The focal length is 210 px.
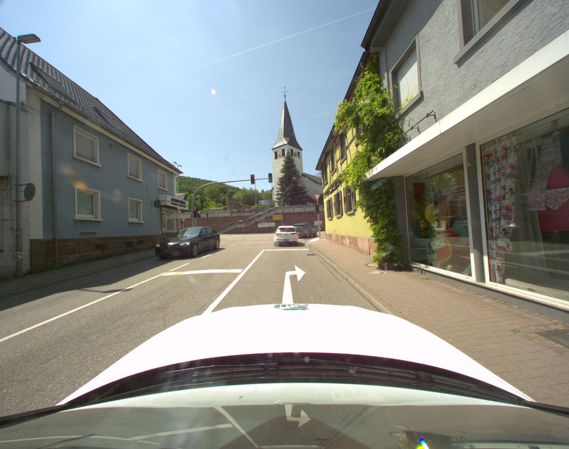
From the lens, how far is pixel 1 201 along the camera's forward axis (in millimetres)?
7027

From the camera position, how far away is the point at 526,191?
3384 mm

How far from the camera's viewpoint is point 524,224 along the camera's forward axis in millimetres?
3774

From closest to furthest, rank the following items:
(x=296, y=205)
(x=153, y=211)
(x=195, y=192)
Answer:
(x=153, y=211), (x=195, y=192), (x=296, y=205)

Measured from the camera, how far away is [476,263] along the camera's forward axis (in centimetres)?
375

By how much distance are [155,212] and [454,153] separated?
679 inches

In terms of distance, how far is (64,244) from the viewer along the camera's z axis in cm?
874

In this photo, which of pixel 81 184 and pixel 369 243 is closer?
pixel 369 243

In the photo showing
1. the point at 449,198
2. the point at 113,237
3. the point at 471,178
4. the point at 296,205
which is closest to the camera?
the point at 471,178

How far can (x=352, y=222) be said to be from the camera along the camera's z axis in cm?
1072

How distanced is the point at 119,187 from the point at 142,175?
256cm

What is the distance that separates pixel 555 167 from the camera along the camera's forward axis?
3136 mm

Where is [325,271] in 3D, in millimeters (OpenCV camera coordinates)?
(1176, 1515, 6799)

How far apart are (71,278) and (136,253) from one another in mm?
5885

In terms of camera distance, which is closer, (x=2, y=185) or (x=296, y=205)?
(x=2, y=185)

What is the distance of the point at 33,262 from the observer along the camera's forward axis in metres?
7.61

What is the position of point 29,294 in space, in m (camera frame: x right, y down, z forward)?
(-6.79, 1.86, 5.60)

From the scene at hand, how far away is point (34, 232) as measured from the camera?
772 cm

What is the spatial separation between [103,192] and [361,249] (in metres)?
13.1

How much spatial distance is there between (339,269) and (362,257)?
2.01 meters

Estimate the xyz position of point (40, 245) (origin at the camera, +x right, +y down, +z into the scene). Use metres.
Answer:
(-9.08, 0.80, 7.81)

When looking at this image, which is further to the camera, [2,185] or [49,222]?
[49,222]

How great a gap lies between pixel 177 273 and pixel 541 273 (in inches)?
347
